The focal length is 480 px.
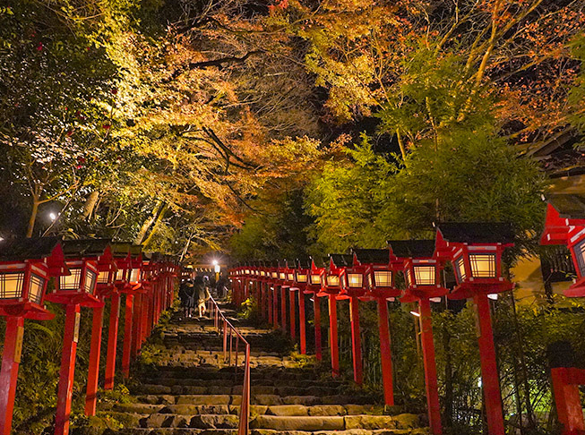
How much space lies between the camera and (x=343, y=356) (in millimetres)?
13902

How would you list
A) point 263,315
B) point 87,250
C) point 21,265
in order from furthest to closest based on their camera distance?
1. point 263,315
2. point 87,250
3. point 21,265

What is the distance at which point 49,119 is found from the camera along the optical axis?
793 centimetres

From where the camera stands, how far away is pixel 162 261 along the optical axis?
20.9 m

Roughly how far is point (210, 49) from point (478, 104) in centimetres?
934

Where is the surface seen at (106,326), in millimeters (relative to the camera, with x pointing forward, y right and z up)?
(11583, -4709, -2750)

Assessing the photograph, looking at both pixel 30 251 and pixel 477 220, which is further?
pixel 477 220

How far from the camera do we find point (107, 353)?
10.1 metres

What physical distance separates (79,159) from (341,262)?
21.2ft

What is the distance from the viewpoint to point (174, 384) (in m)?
11.1

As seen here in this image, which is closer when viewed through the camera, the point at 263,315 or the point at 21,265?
the point at 21,265

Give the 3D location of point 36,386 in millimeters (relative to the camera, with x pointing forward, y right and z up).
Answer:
(7615, -4334, -2857)

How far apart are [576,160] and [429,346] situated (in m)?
13.1

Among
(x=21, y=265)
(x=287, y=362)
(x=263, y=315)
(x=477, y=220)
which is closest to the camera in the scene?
(x=21, y=265)

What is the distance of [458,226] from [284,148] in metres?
10.9

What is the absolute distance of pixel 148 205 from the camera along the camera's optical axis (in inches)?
790

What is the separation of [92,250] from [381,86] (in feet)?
37.8

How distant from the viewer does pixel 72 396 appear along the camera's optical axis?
8267 millimetres

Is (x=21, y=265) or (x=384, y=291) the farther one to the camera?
(x=384, y=291)

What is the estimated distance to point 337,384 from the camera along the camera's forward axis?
38.8 feet

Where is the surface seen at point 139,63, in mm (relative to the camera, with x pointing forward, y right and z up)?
(9959, -3237, 3250)

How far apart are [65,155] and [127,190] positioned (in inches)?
177

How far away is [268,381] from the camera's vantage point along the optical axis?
12044 millimetres
